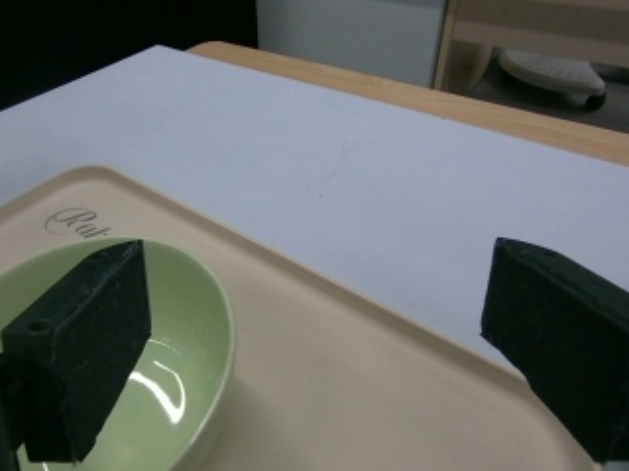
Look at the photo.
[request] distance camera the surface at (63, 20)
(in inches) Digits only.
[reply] 39.1
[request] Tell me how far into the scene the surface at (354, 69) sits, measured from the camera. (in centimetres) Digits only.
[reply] 151.2
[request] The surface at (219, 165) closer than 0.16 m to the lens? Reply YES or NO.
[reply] NO
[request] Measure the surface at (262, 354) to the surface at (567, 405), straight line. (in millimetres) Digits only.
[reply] 159
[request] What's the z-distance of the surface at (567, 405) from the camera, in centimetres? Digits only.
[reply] 7.9
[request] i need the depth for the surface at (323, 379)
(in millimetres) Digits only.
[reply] 207
